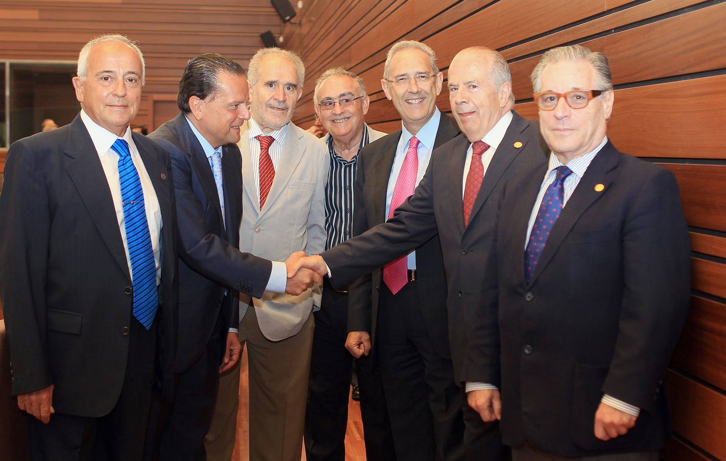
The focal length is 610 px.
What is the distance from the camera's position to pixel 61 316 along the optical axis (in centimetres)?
182

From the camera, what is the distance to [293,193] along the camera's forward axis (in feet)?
9.02

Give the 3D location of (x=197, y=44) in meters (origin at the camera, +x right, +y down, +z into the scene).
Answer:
(-2.70, -3.03, 9.94)

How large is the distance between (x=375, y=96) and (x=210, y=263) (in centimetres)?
269

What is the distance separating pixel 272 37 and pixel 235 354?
784 centimetres

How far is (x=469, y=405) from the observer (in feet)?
6.55

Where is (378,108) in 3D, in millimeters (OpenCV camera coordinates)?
(116, -919, 4594)

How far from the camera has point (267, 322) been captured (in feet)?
8.81

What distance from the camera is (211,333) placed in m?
2.36

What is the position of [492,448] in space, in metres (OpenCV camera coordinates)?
(0.43, 0.72, 2.02)

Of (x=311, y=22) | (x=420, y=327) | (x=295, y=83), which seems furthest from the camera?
(x=311, y=22)

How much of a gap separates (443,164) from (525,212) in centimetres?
61

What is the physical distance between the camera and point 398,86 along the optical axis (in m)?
2.67

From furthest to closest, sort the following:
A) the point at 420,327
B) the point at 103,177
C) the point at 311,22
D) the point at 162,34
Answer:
the point at 162,34, the point at 311,22, the point at 420,327, the point at 103,177

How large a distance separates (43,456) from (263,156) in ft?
4.94

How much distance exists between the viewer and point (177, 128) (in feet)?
7.99

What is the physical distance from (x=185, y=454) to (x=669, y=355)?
71.5 inches

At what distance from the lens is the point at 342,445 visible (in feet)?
9.20

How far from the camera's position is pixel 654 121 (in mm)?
1676

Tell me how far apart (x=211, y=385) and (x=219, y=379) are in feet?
0.85

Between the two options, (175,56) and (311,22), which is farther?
(175,56)

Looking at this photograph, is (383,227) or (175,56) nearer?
(383,227)
